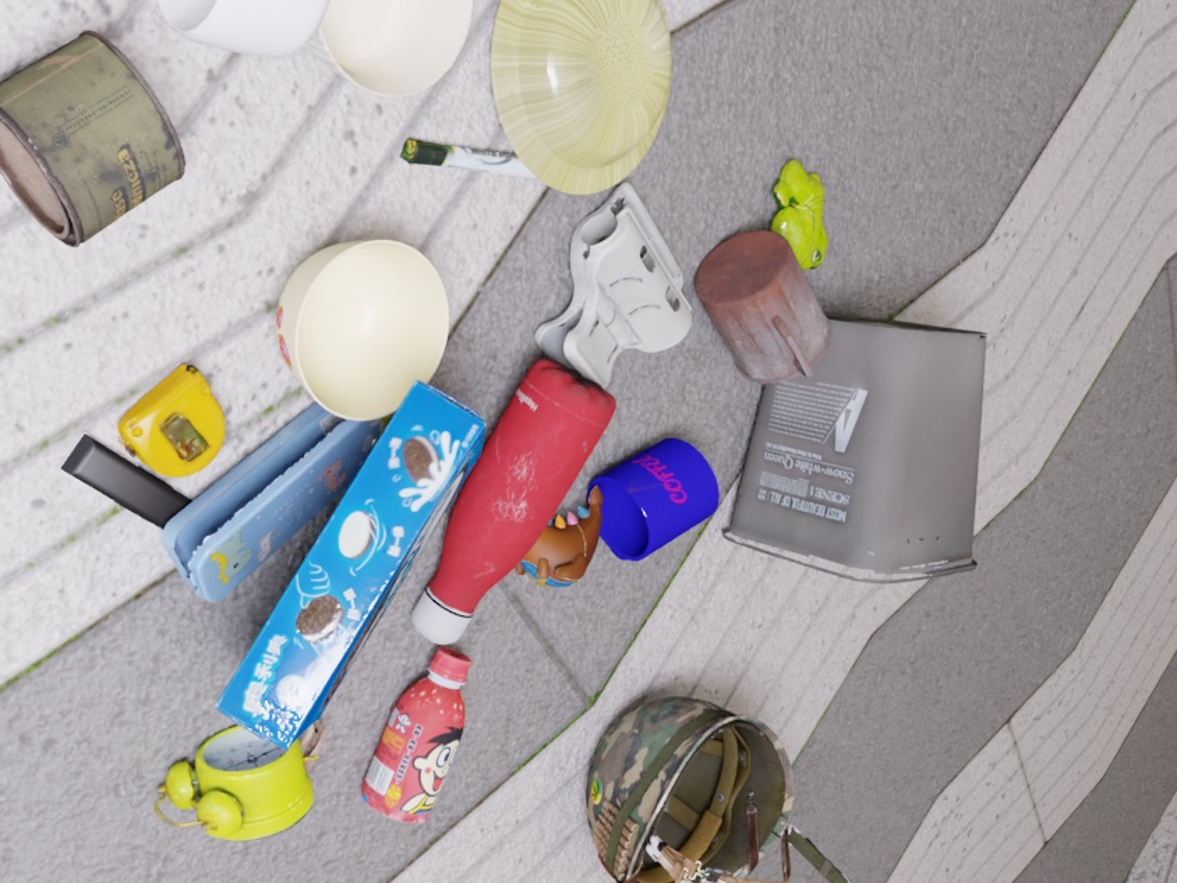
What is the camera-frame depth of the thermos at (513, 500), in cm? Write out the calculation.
Edges: (580, 376), (425, 638)
Real size parallel to the image plane ≈ 23.6 cm
Size in pixels = √((580 − 425)² + (638 − 376)²) = 304 px
Focal length ≈ 1280 px
Depth = focal length × real size ÷ size in pixels = 1280 × 23.6 ÷ 304 = 99.4 cm
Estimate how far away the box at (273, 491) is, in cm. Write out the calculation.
Edges: (192, 588), (383, 422)
Real size parallel to the image plane ≈ 17.4 cm
Size in pixels = √((383 − 192)² + (588 − 422)²) = 253 px
Depth = focal length × real size ÷ size in pixels = 1280 × 17.4 ÷ 253 = 88.0 cm
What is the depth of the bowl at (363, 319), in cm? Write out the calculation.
Edges: (363, 240), (363, 420)
Real size parallel to the image plane ≈ 11.9 cm
Size in pixels = 420 − 240 = 180 px
Depth = focal length × real size ÷ size in pixels = 1280 × 11.9 ÷ 180 = 84.6 cm
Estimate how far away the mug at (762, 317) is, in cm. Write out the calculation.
Edges: (729, 236), (808, 375)
Real size parallel to the image plane ≈ 13.7 cm
Size in pixels = √((808 − 729)² + (375 − 236)²) = 160 px
Depth = focal length × real size ÷ size in pixels = 1280 × 13.7 ÷ 160 = 109.6 cm
